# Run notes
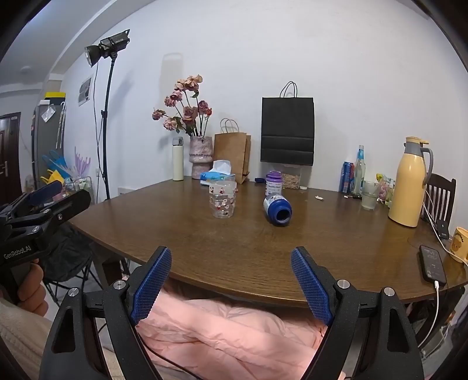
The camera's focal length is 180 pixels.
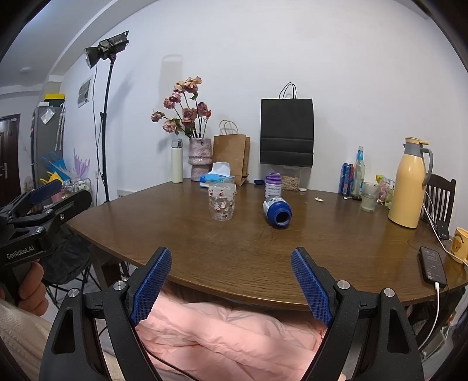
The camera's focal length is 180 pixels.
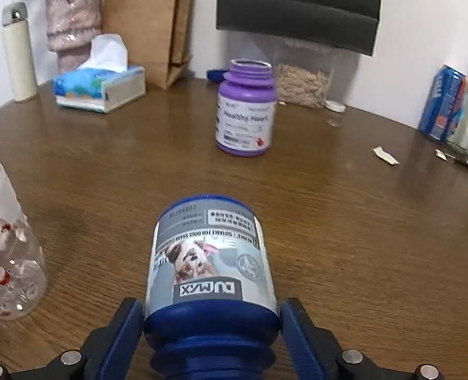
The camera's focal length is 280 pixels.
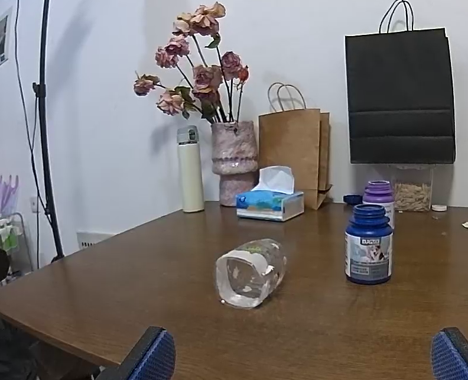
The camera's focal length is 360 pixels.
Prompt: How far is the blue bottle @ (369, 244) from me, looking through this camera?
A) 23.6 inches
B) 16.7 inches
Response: B) 16.7 inches

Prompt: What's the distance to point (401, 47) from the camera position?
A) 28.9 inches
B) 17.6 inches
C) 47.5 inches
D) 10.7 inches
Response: A) 28.9 inches

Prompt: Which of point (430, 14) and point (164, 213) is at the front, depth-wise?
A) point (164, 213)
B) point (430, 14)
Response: B) point (430, 14)

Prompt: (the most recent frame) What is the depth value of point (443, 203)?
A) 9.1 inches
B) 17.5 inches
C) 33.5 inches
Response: C) 33.5 inches

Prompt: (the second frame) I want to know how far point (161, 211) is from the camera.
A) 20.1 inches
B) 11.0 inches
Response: A) 20.1 inches

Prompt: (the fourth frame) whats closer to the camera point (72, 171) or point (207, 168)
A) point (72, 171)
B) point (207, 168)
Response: B) point (207, 168)

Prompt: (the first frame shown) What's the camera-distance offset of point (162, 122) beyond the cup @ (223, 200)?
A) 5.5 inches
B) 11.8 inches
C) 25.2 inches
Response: C) 25.2 inches

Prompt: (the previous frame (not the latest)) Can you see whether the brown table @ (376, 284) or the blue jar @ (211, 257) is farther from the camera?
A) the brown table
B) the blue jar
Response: A) the brown table

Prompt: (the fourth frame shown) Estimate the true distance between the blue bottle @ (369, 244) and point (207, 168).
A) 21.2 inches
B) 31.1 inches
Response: B) 31.1 inches

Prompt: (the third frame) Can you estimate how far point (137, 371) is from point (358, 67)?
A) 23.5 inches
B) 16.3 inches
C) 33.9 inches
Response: A) 23.5 inches

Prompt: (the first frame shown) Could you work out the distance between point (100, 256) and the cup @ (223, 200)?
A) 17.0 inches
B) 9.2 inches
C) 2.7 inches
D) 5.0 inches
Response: A) 17.0 inches

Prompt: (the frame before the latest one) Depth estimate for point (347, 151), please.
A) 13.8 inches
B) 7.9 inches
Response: A) 13.8 inches

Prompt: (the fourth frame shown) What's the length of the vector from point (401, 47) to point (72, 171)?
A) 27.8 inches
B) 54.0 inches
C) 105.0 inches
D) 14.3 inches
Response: B) 54.0 inches

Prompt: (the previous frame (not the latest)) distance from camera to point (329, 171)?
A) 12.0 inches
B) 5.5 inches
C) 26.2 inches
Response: A) 12.0 inches

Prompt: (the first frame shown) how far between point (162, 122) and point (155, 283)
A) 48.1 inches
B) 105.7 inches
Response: A) 48.1 inches

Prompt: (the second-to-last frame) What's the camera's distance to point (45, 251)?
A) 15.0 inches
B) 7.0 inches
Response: B) 7.0 inches

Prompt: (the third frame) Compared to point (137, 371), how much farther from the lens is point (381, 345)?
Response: 0.9 inches

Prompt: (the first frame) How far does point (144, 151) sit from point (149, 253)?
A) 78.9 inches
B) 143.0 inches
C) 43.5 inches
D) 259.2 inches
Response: C) 43.5 inches

